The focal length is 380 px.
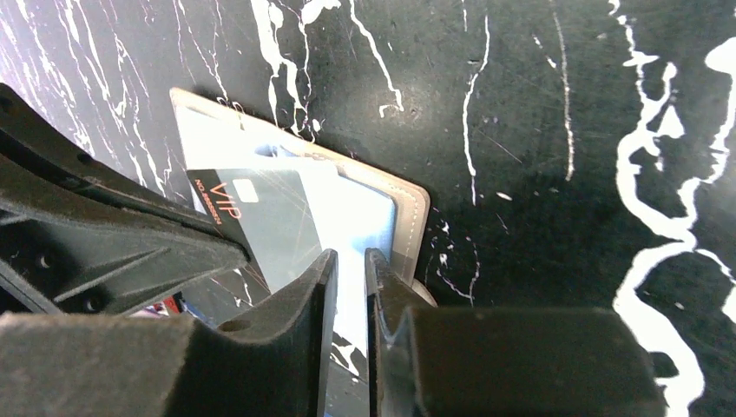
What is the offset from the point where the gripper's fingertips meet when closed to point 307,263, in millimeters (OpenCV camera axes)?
(-21, 7, 28)

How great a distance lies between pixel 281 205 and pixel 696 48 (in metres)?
0.137

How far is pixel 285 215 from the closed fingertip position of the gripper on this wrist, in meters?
0.035

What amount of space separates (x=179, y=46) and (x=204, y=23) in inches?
1.21

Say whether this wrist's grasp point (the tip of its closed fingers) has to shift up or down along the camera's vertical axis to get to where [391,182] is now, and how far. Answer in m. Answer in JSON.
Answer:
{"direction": "up", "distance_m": 0.029}

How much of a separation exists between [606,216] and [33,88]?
543mm

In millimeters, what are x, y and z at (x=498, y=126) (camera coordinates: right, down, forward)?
(37, -25, 107)

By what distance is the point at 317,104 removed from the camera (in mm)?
149

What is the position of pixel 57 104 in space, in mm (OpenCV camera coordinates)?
(-313, -108, 375)

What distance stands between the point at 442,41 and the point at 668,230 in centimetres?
7.7

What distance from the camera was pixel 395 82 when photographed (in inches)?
4.82

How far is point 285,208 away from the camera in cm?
16.1

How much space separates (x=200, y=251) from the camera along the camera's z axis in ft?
0.579

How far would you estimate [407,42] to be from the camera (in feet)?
0.374

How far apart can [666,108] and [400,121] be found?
0.235ft

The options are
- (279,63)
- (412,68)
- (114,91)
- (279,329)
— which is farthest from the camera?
(114,91)

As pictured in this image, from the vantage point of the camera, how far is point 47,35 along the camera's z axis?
1.018 ft

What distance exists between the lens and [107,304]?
17.9 centimetres

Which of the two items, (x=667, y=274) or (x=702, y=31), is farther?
(x=667, y=274)

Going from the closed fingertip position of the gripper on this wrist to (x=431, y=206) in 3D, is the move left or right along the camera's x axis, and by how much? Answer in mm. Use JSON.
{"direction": "right", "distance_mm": 30}

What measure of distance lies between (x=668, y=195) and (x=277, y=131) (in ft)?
0.463

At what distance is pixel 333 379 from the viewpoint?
24.1cm

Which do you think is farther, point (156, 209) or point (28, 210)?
point (156, 209)

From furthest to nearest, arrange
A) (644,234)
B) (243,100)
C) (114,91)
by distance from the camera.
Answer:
(114,91)
(243,100)
(644,234)

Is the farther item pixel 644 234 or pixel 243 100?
pixel 243 100

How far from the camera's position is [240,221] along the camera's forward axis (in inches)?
6.73

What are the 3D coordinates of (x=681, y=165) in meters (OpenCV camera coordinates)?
(0.071, -0.011, 0.085)
